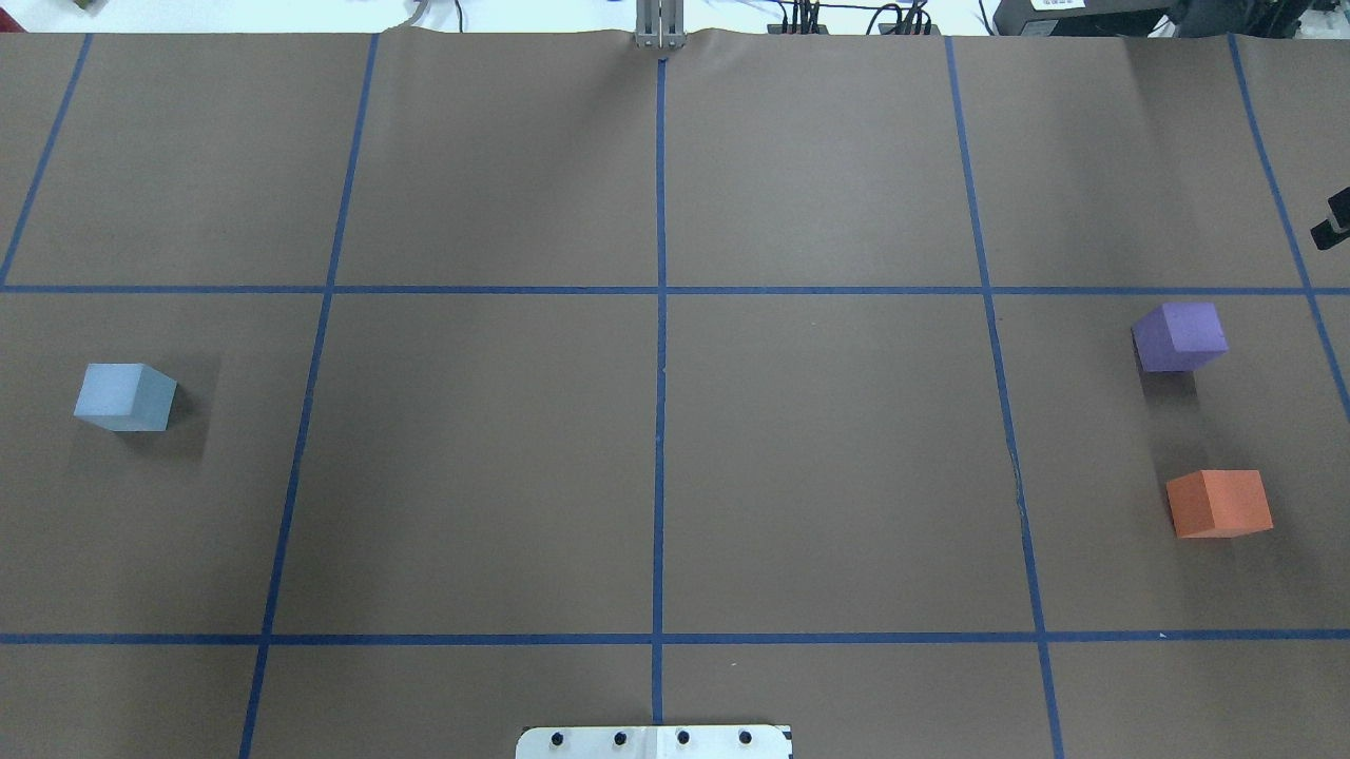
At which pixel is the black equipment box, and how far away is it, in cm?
(1253, 18), 114.8 cm
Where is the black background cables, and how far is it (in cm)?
(806, 13), 113.1 cm
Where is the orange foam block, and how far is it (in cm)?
(1203, 504), 76.1 cm
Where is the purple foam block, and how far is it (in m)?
(1171, 336), 0.820 m
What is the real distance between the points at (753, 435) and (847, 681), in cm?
27.2
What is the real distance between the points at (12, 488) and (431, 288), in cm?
48.7
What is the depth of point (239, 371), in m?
0.856
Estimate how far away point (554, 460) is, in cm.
82.5
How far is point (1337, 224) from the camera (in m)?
0.600
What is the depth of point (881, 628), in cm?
76.5
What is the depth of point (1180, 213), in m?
0.943
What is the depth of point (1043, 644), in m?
0.763
